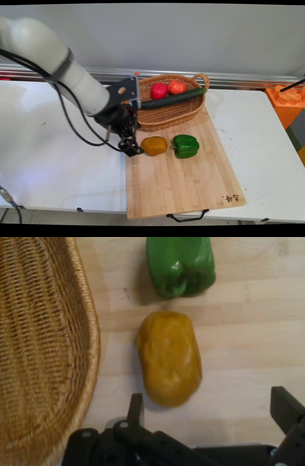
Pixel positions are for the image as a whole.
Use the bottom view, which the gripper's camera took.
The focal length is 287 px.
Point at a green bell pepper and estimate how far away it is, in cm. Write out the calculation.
Pixel: (180, 263)
Edge pixels: (149, 268), (215, 268)
Size in the image = 215 - 149 = 66 px
Physical size ≈ 6.4 cm
Distance from the camera = focal length × physical size / size in the image = 287 × 6.4 / 66 = 27.8 cm
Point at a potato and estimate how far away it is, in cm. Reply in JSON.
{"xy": [169, 356], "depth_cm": 26.3}
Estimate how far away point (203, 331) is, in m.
0.31
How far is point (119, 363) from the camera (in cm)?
31.0
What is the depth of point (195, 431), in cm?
29.2
